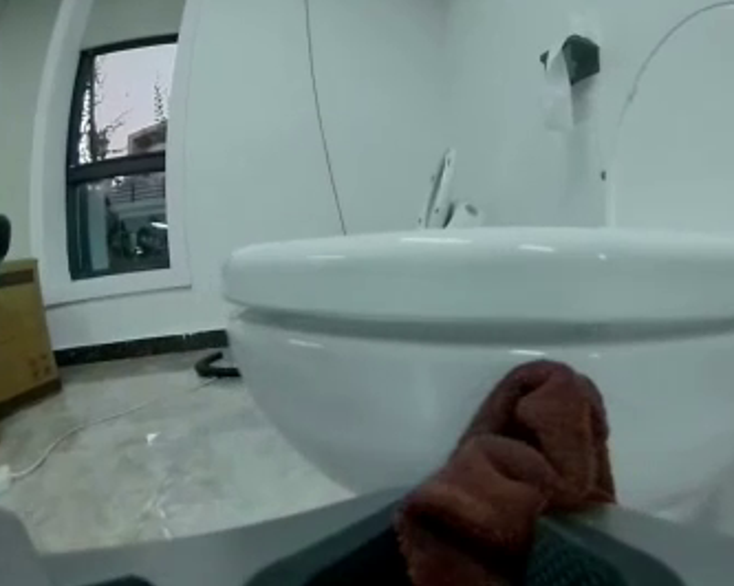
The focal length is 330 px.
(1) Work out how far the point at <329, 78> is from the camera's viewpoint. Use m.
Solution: around 1.77 meters
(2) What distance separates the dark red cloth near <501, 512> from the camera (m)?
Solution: around 0.07 meters
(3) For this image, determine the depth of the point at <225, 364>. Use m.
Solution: around 1.46 meters
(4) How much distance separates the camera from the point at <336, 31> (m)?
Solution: around 1.74 meters
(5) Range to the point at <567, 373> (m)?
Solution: around 0.08 meters
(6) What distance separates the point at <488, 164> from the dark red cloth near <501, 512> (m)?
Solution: around 1.63 meters
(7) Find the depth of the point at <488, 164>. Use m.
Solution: around 1.46 meters
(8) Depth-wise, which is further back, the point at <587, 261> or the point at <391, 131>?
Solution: the point at <391, 131>
